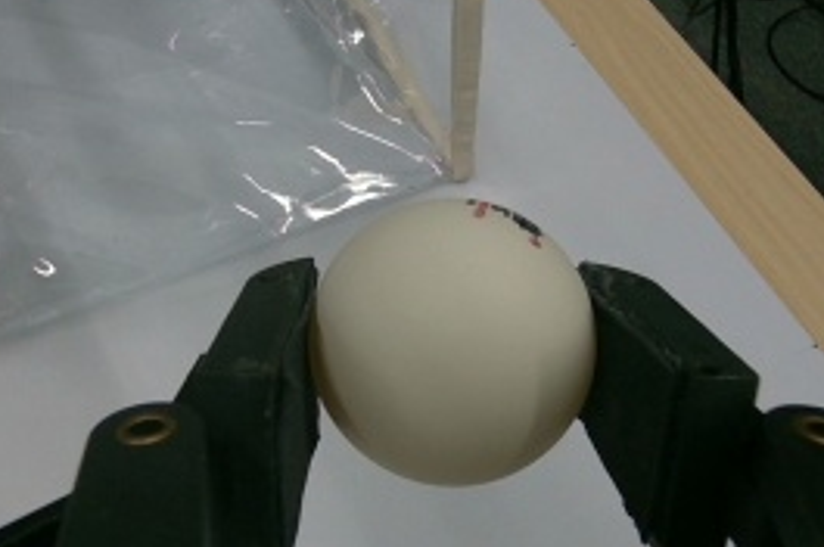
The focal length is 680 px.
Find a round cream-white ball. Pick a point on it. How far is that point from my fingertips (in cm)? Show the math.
Where the fingertips would meet: at (444, 315), depth: about 11.2 cm
Round cream-white ball: at (452, 340), depth: about 7.8 cm
Ahead = object depth - fingertip depth = 7.8 - 11.2 = -3.4 cm
Right of the fingertips: about -0.2 cm
Down from the fingertips: about 0.1 cm
Distance = sqrt(ahead^2 + right^2 + down^2) = sqrt((-3.4)^2 + (-0.2)^2 + 0.1^2) = 3.4 cm
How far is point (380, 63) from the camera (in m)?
0.342
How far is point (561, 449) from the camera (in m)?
0.266
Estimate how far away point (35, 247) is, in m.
0.266
